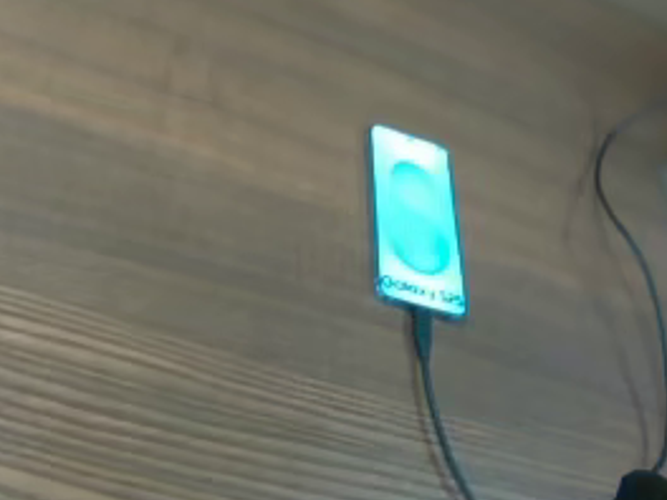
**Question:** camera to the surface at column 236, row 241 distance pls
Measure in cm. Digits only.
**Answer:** 50.6

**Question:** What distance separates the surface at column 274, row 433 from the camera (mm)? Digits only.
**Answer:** 458

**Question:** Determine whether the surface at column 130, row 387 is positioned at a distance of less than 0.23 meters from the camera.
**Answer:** no

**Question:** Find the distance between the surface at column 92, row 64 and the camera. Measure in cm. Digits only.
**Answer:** 51.2

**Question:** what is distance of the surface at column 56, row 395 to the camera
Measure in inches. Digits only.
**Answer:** 15.8

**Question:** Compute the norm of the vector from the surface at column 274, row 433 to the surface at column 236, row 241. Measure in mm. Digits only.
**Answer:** 121

